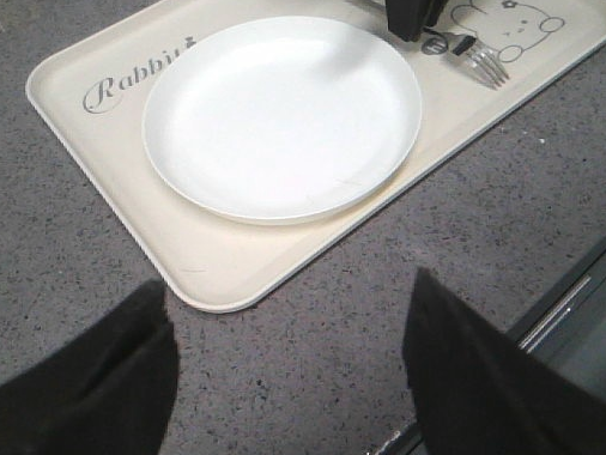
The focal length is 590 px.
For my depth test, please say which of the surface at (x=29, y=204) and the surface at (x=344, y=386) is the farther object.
The surface at (x=29, y=204)
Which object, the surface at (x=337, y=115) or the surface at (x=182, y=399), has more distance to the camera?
The surface at (x=337, y=115)
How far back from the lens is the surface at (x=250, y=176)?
370 mm
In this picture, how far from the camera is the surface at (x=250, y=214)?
351 mm
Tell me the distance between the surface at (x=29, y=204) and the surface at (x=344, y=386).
231 mm
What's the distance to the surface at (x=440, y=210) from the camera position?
352 mm
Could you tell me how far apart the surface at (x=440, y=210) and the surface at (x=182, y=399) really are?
179 mm
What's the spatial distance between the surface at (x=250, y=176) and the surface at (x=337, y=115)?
75 mm
